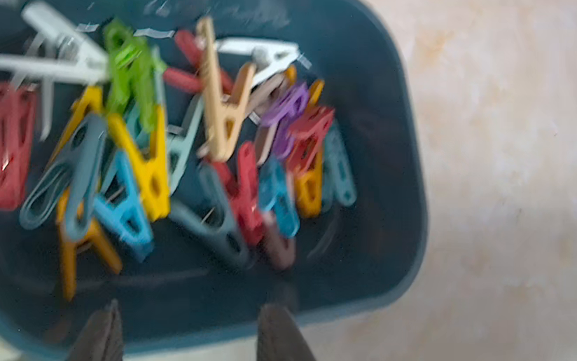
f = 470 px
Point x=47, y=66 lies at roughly 20 centimeters from the camera.
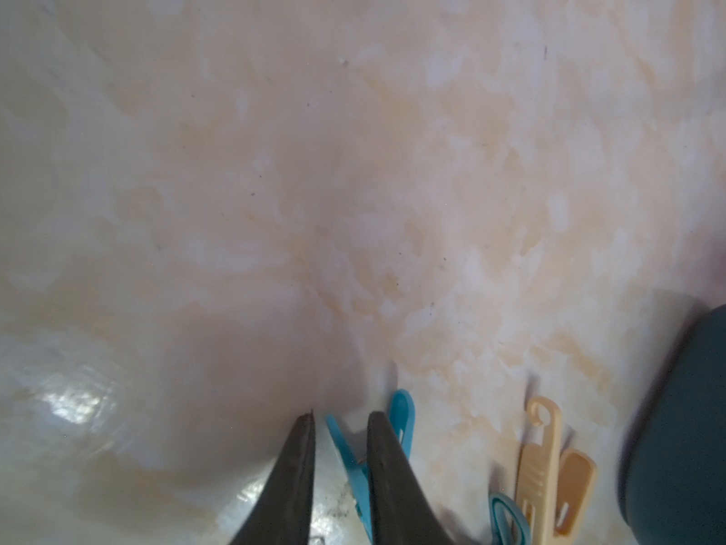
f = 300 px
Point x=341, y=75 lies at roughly 9 centimeters from the camera.
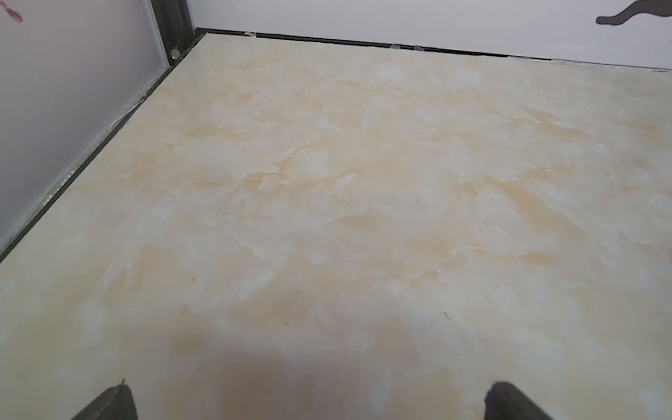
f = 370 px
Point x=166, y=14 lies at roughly 40 centimeters from the camera.
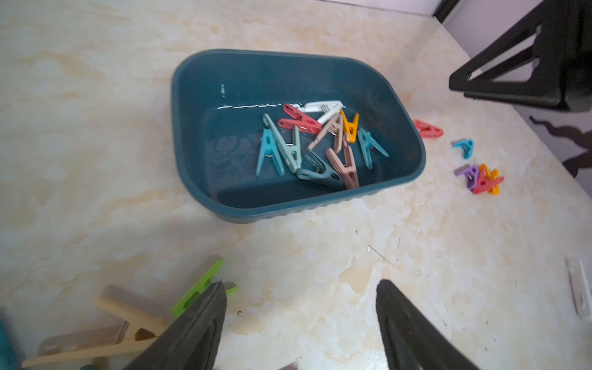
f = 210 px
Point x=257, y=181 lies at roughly 22 centimeters from the camera.
